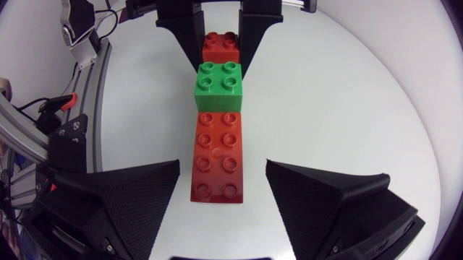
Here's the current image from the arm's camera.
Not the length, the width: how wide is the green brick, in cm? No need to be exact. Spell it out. Three centimetres
